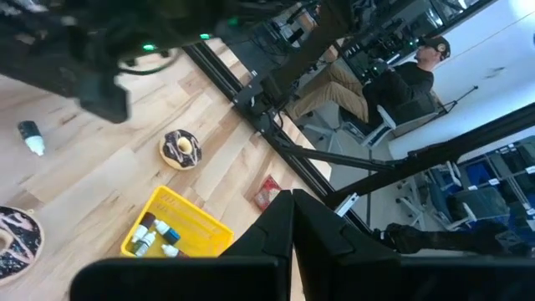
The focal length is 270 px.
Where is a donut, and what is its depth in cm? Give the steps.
Location: (180, 153)
Opposite edges: (174, 131), (186, 169)
Size in pixels = sqrt((186 - 174)**2 + (169 - 131)**2) = 40 px
True size ~ 7.6 cm
Depth = focal length * true size / size in pixels = 270 * 7.6 / 40 = 51.3 cm
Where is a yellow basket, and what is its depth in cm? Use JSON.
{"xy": [206, 237], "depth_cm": 48.2}
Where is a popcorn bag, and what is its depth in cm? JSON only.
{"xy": [270, 189], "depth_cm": 66.5}
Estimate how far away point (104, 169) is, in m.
0.422
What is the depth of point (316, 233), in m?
0.071
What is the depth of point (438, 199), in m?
3.721
